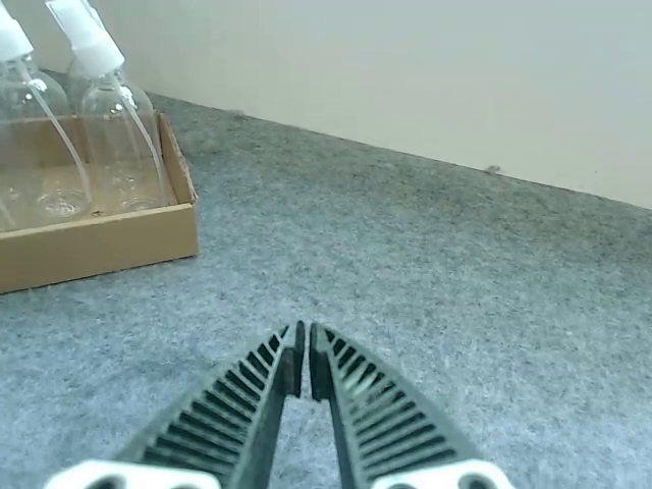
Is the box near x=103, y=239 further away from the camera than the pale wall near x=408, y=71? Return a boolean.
false
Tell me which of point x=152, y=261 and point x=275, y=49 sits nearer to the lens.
point x=152, y=261
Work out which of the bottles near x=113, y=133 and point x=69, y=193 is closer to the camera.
bottles near x=113, y=133
